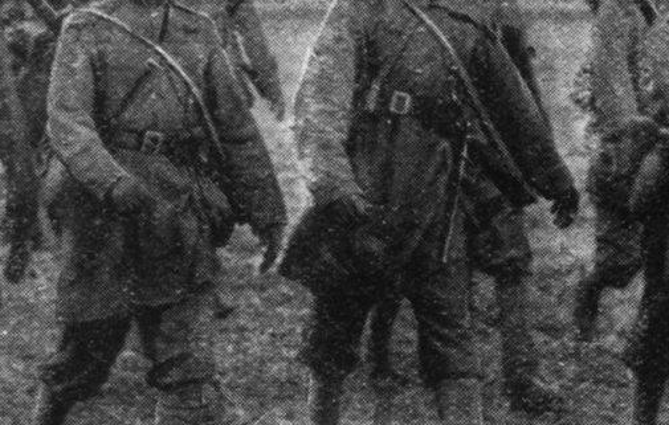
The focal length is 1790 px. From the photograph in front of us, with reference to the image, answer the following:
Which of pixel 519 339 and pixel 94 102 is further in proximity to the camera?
pixel 519 339

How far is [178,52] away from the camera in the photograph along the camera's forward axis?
5994 mm

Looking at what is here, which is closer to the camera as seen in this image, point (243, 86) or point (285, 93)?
point (243, 86)

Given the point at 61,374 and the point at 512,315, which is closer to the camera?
the point at 61,374

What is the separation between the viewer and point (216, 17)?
9327 millimetres

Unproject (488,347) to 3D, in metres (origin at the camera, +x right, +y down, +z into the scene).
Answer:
(0.82, 0.72, 9.49)

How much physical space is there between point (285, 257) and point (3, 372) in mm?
3344

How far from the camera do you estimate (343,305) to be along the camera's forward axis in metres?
6.15

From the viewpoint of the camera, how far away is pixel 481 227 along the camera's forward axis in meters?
7.28

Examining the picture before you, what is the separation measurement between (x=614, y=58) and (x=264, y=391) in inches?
90.0

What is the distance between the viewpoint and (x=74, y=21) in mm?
5949

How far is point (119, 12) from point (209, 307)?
1040 mm

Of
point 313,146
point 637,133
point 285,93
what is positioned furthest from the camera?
point 285,93

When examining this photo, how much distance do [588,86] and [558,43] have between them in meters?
3.44

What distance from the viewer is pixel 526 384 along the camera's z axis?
7885mm

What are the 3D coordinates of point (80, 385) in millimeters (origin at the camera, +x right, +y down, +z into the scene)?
(-868, 593, 6180)

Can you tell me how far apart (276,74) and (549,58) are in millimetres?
2850

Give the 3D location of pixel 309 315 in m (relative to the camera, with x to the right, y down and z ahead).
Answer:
(-0.09, 0.36, 6.29)

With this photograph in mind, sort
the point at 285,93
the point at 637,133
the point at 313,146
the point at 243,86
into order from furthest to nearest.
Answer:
the point at 285,93 > the point at 243,86 > the point at 637,133 > the point at 313,146

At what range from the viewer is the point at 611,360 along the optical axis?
901 cm

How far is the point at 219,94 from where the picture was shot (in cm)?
604

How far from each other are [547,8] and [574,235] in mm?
1652

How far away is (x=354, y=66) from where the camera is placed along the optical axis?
5.89 metres
